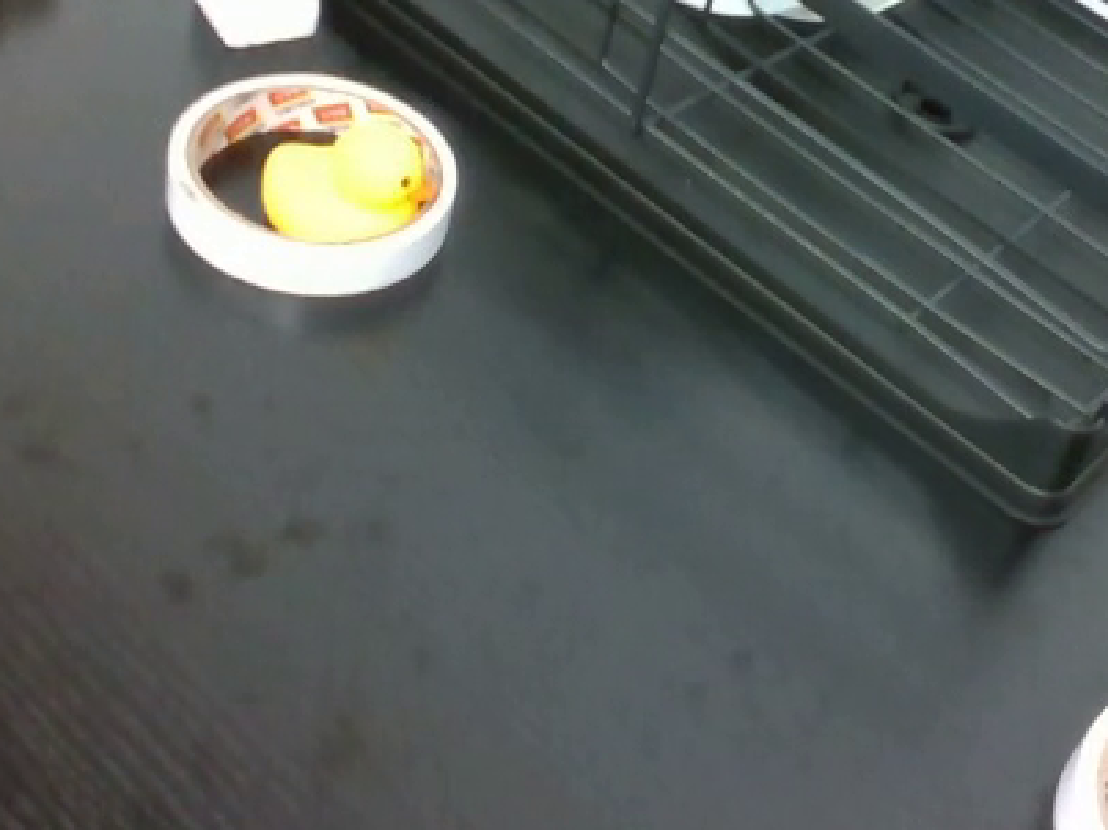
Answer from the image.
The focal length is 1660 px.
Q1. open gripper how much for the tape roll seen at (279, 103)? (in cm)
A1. ~9.0 cm

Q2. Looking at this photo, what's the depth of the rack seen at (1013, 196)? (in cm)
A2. ~67.7 cm

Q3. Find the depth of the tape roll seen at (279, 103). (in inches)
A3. ~22.8 in

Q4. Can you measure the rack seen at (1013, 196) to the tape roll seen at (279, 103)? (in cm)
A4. ~28.7 cm

